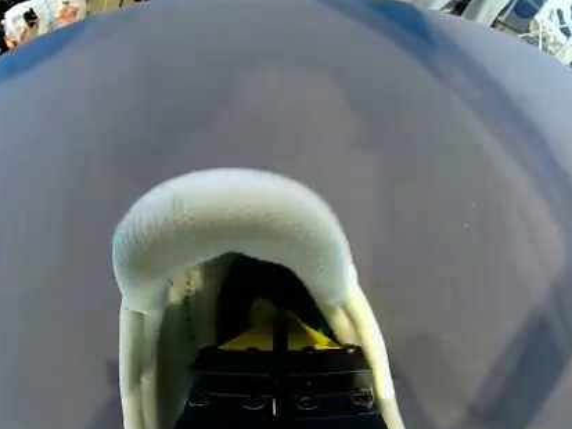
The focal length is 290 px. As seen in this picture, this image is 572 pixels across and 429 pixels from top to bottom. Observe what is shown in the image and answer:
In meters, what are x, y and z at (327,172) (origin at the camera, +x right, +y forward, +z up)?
(0.027, 0.184, 0.027)

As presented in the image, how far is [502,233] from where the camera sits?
0.189m

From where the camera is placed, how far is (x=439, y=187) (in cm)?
19.3

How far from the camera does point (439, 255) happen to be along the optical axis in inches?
6.92

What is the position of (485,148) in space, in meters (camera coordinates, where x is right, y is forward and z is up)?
(0.181, 0.216, 0.058)

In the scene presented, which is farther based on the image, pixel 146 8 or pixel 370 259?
pixel 146 8

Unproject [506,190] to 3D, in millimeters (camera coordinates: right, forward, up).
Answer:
(195, 205, 20)

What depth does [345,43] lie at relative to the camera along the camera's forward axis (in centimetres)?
23.2

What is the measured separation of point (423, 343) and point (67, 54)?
1.256 ft

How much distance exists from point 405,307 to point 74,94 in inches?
11.52

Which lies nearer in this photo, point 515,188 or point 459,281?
point 459,281

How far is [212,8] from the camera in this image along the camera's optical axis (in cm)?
22.9

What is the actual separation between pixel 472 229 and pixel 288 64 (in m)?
0.191

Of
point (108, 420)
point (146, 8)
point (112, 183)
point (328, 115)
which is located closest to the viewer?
point (108, 420)

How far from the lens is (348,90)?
21.1 centimetres

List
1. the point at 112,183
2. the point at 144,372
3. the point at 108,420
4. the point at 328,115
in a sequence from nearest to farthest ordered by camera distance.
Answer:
the point at 144,372, the point at 108,420, the point at 112,183, the point at 328,115

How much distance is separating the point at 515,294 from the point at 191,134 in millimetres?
272

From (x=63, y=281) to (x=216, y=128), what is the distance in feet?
0.467

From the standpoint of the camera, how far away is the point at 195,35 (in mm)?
214

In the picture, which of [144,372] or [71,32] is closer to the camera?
[144,372]

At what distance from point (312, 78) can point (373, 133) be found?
0.065 metres

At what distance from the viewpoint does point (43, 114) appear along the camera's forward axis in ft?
0.562

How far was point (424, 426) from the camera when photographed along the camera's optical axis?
13.6cm
